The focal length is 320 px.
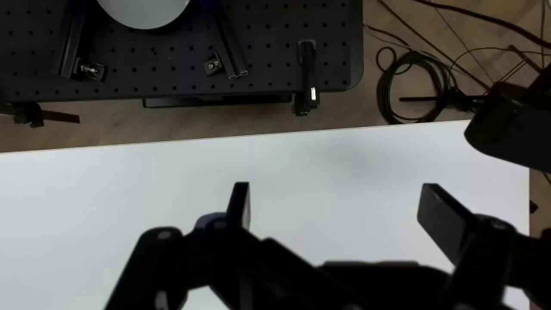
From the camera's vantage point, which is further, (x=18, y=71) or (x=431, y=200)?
(x=18, y=71)

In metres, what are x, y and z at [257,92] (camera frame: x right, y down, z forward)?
(-0.033, -0.105, 0.514)

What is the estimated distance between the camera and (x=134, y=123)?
4.474 ft

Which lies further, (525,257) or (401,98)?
(401,98)

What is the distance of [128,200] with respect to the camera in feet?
1.996

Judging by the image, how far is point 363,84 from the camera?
1399 millimetres

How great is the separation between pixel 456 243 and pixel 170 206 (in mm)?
562

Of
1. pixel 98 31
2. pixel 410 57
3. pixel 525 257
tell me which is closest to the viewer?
pixel 525 257

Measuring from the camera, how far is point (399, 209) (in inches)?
24.80

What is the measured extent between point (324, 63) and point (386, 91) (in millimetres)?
961

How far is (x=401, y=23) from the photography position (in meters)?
1.417

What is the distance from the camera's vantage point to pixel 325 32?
1.649ft

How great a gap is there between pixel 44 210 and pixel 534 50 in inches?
75.76

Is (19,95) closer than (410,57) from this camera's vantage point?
Yes

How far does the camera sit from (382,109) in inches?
54.86

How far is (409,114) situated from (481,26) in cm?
52.7

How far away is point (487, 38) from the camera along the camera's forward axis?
1.442m

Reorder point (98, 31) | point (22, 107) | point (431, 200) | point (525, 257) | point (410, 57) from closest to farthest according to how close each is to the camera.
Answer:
point (525, 257)
point (431, 200)
point (98, 31)
point (22, 107)
point (410, 57)

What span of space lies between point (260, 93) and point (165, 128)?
962 mm

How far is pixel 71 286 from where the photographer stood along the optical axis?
0.617 m

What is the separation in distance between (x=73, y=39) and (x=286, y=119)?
0.979 metres

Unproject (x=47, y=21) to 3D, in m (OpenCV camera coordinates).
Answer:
(-0.355, -0.208, 0.488)

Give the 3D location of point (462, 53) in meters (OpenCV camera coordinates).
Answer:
(0.839, -0.470, 1.439)
